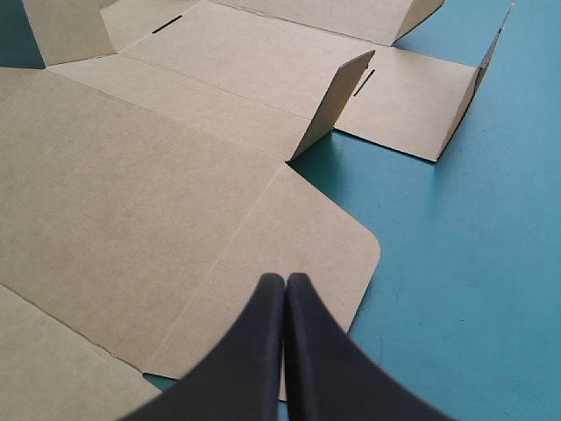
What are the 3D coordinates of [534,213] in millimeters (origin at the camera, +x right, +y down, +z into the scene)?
(208, 19, 357)

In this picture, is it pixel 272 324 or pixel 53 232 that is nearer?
pixel 272 324

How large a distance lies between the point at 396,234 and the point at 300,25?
35.2cm

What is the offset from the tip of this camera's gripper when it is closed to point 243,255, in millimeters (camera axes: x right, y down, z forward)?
(-28, 17, 200)

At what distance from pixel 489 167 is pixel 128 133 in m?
0.337

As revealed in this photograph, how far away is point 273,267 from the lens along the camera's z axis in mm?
315

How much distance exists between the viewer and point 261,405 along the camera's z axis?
6.2 cm

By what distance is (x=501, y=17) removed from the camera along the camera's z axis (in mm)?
603

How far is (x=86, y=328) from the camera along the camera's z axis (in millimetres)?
282

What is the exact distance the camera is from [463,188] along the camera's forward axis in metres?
0.377

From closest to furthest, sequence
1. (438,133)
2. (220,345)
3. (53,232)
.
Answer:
(220,345)
(53,232)
(438,133)

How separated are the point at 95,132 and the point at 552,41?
56.2 cm

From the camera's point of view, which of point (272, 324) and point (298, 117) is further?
point (298, 117)

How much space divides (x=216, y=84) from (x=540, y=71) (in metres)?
0.375

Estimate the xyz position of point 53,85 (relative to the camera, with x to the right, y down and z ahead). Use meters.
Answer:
(-0.241, -0.112, 0.468)

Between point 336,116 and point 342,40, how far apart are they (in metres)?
0.184

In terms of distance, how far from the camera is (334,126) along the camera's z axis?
43.2 cm

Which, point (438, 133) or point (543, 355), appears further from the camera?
point (438, 133)

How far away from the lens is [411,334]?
0.284m

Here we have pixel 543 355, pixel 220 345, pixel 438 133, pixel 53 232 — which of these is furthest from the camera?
pixel 438 133

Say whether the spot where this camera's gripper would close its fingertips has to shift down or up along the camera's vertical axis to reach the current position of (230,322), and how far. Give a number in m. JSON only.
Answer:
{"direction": "down", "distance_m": 0.055}

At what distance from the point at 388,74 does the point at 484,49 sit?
5.58 inches

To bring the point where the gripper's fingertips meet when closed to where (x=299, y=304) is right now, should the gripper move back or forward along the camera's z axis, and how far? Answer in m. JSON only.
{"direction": "back", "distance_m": 0.024}

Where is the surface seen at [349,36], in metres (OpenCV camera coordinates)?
(0.090, -0.198, 0.561)

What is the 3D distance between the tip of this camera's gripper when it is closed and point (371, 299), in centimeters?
19.4

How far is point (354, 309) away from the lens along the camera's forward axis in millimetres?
295

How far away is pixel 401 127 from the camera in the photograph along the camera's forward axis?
0.432 m
